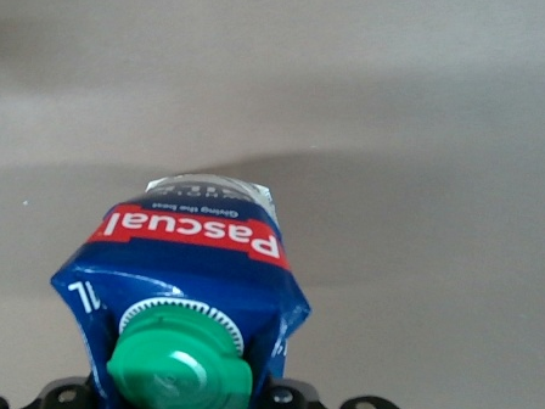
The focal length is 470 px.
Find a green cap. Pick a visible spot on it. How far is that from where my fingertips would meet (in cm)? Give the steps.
Where the fingertips would meet: at (185, 375), depth ≈ 16.4 cm
Green cap: at (175, 365), depth ≈ 11.5 cm
Ahead = object depth - fingertip depth = 11.5 - 16.4 = -4.9 cm
Right of the fingertips ≈ 0.1 cm
Down from the fingertips ≈ -2.1 cm
Total distance = √(ahead² + right² + down²) = √((-4.9)² + 0.1² + (-2.1)²) = 5.3 cm
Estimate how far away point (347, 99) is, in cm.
32.4
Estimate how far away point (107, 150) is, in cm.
33.3
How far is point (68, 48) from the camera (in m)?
0.315
